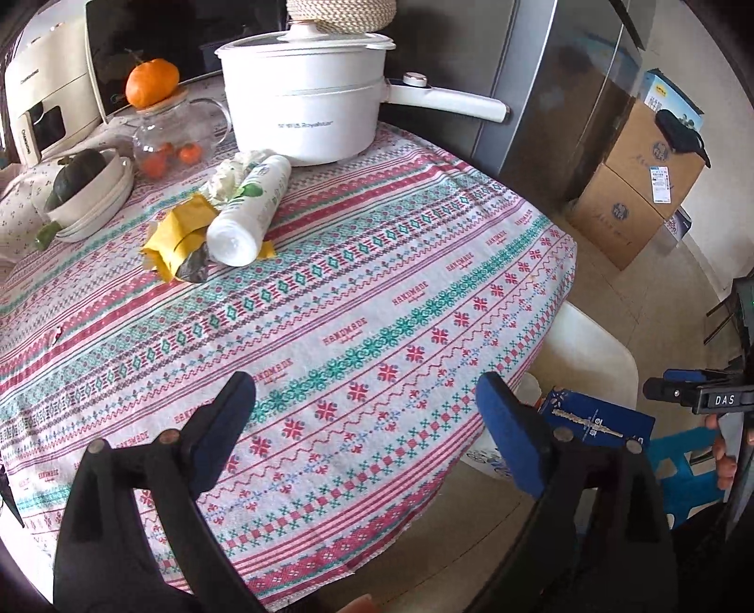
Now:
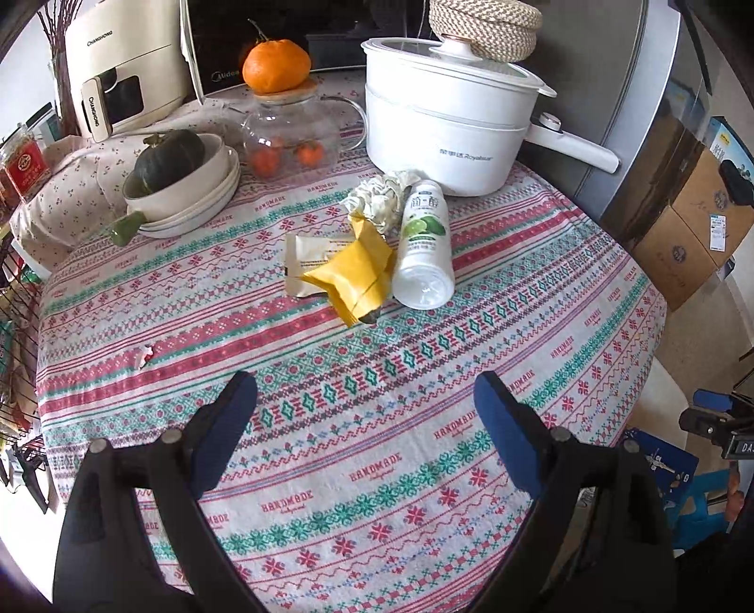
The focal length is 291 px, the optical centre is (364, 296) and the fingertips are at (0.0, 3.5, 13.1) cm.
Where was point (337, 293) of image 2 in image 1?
[161, 258]
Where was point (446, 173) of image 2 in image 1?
[295, 146]
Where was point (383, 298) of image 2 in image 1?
[188, 255]
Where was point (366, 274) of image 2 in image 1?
[174, 237]
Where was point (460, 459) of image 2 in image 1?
[272, 407]
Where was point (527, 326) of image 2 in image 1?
[363, 274]
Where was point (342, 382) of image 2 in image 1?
[176, 336]
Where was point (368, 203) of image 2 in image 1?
[212, 184]
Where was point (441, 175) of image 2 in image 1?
[290, 149]
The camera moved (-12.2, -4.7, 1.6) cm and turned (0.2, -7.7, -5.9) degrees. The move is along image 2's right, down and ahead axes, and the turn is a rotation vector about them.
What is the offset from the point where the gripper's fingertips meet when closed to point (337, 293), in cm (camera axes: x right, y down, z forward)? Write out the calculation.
In image 1: (161, 258)
Lens distortion: too large to triangulate
Estimated depth ≈ 20.9 cm
Right of the camera = (x − centre x) × depth ÷ focal length = (337 − 364) × 20.9 ÷ 291 = -1.9 cm
Down from the camera = (y − centre y) × depth ÷ focal length = (293 − 296) × 20.9 ÷ 291 = -0.2 cm
From the fingertips = (right, down, depth) − fingertips = (-1.9, -0.2, 20.9) − (0.0, 3.5, 13.1) = (-1.9, -3.7, 7.8) cm
If I closed now, would that point be between the fingertips? no
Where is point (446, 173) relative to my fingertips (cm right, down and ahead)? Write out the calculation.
In image 1: (295, 146)
Lens distortion: too large to triangulate
Estimated depth ≈ 30.3 cm
Right of the camera ≈ 9.3 cm
Down from the camera ≈ -14.2 cm
From the fingertips = (right, down, depth) − fingertips = (9.3, -14.2, 30.3) − (0.0, 3.5, 13.1) = (9.3, -17.7, 17.2) cm
If I closed now, would that point be between the fingertips? no
